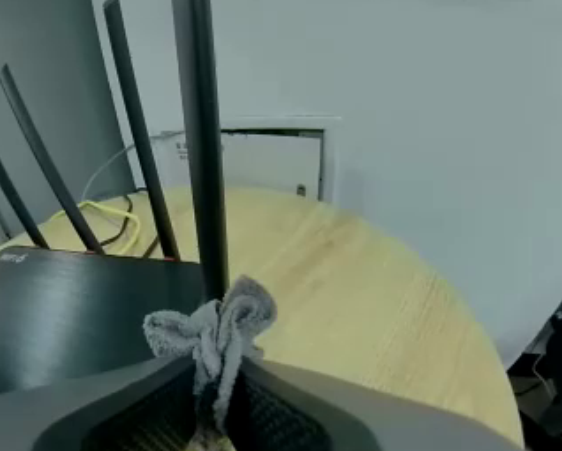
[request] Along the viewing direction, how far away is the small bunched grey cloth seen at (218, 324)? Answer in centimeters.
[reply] 10.6
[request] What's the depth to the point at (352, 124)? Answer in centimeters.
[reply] 36.3
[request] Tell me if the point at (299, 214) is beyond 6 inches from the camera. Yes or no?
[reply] yes
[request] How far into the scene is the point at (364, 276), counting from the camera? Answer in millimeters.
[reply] 237
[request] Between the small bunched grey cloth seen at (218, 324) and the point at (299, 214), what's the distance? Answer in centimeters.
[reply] 23.9
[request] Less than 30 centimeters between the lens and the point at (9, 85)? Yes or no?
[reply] yes
